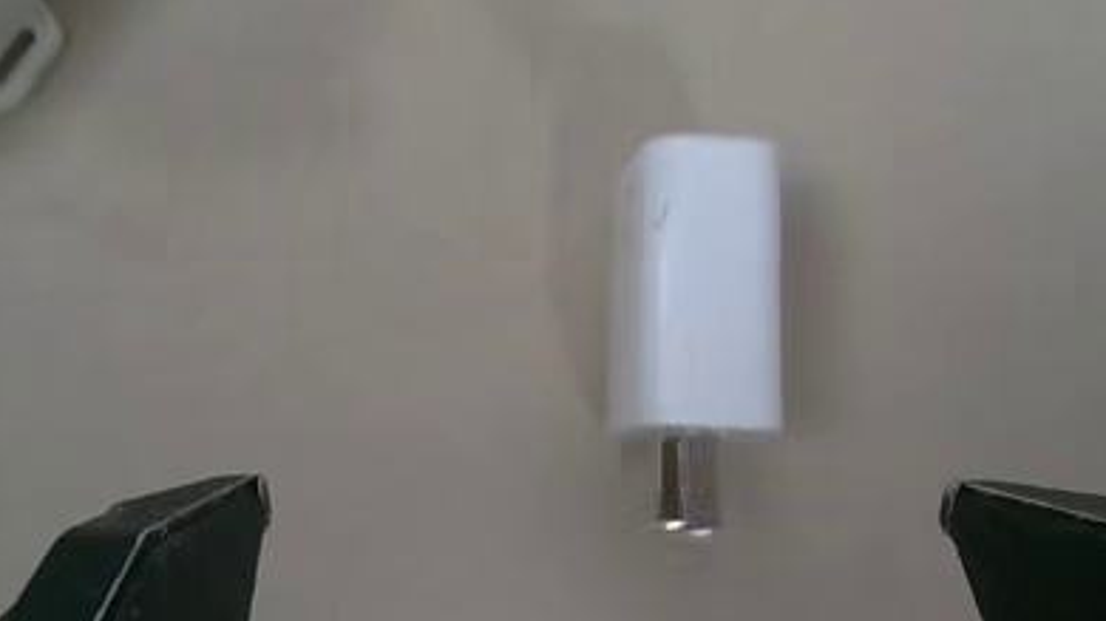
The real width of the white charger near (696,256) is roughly 0.03 m.
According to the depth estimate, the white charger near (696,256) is 0.19 m from the camera.
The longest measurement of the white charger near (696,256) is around 0.07 m.
